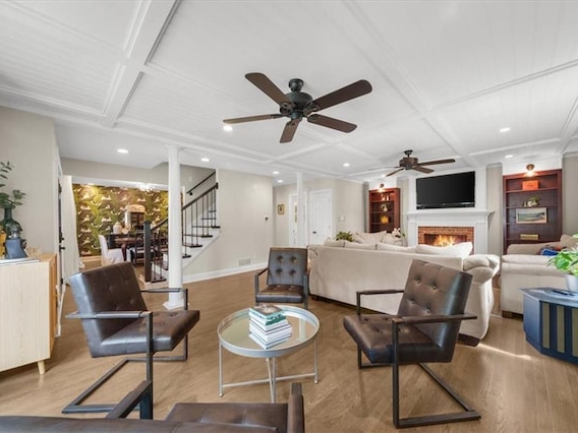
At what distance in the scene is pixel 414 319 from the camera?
1.61m

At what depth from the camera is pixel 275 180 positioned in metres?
7.57

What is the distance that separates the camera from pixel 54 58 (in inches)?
81.0

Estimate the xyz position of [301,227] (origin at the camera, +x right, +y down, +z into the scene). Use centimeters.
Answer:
(33, 26, 625)

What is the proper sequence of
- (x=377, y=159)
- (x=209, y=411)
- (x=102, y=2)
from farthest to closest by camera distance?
(x=377, y=159), (x=102, y=2), (x=209, y=411)

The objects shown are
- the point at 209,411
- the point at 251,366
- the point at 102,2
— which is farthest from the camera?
the point at 251,366

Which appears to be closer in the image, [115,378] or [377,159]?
[115,378]

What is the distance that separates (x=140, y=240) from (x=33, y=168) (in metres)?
4.92

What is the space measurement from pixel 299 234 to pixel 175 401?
15.5 feet

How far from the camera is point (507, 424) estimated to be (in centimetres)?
158

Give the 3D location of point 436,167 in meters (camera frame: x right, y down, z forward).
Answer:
(3.60, -1.20, 6.17)

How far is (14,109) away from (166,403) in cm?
325

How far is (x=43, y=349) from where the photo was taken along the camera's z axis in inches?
88.9

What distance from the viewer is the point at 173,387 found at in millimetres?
2056

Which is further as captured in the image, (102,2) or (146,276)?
(146,276)

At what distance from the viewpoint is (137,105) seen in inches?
111

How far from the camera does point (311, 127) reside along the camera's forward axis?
3.49 m

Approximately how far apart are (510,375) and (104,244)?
26.4ft

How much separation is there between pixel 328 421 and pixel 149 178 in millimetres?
6024

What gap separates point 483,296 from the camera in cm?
248

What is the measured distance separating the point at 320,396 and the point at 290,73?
2589 millimetres

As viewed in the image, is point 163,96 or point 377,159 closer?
point 163,96

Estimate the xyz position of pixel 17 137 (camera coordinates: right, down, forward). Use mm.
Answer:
(-2802, -819, 2795)
